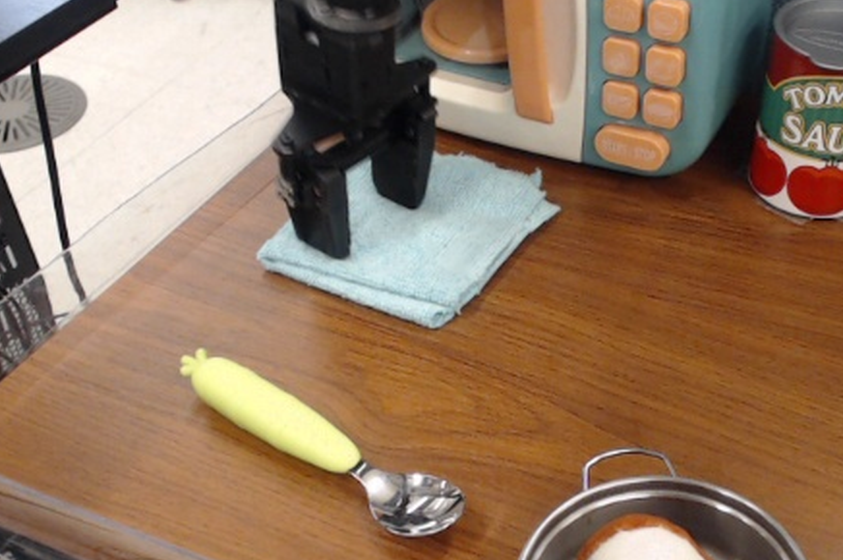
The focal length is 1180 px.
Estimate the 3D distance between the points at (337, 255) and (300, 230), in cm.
2.2
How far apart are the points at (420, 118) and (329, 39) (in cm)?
6.9
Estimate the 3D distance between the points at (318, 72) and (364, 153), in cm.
4.4
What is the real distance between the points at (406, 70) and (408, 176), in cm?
5.1
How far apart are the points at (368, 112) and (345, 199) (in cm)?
3.9
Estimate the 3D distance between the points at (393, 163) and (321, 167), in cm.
7.0
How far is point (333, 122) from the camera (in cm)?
51.0
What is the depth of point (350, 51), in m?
0.491
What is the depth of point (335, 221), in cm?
52.6
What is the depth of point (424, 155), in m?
0.563
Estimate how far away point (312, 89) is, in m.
0.517
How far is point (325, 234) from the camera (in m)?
0.530
